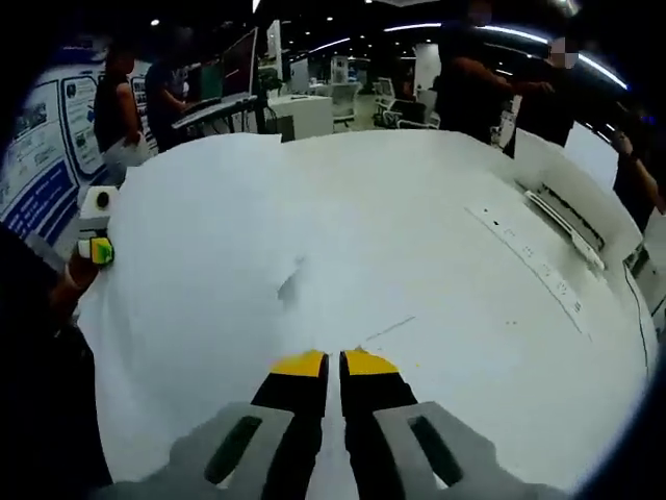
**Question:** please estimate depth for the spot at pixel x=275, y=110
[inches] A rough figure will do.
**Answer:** 59 inches or so.

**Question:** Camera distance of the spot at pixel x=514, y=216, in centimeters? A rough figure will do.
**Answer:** It's roughly 29 centimeters from the lens.

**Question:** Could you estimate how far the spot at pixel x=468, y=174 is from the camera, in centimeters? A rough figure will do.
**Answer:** I'd say 40 centimeters.

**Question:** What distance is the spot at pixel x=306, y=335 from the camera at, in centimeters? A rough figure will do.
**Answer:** It's about 17 centimeters away.

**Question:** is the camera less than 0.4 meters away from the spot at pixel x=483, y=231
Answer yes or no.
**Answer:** yes

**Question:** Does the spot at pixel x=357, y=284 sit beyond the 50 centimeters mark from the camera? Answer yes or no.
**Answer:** no

